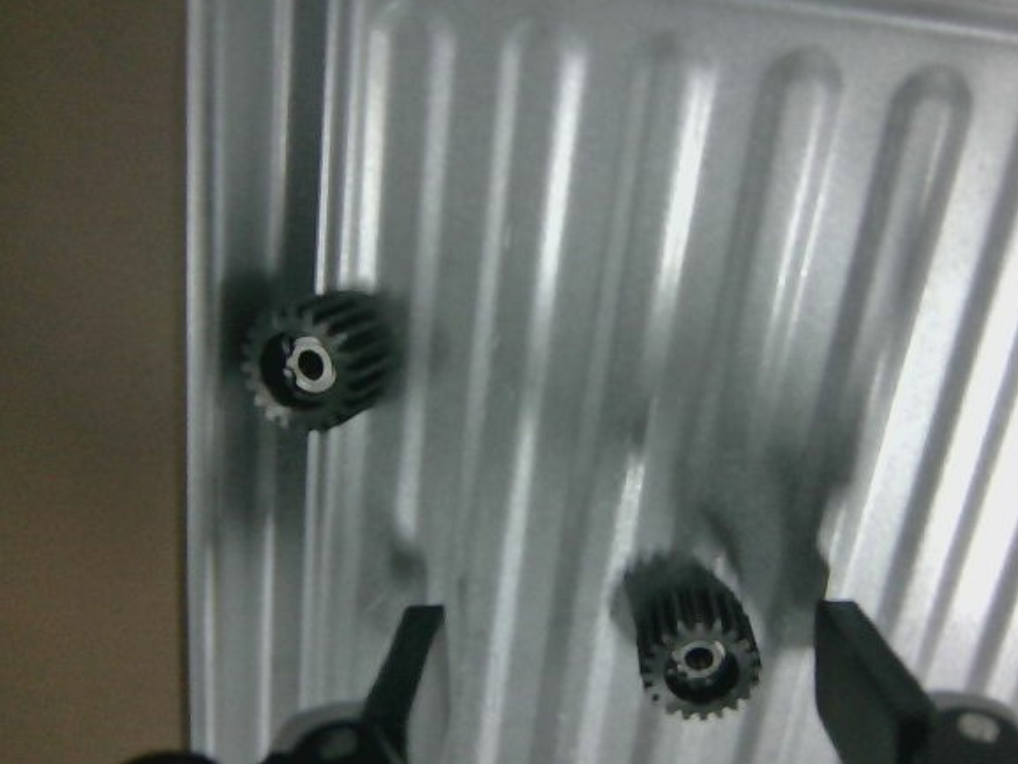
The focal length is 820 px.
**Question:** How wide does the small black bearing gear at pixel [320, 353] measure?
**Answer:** 1.0 inches.

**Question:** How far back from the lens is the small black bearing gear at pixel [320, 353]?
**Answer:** 5.2 inches.

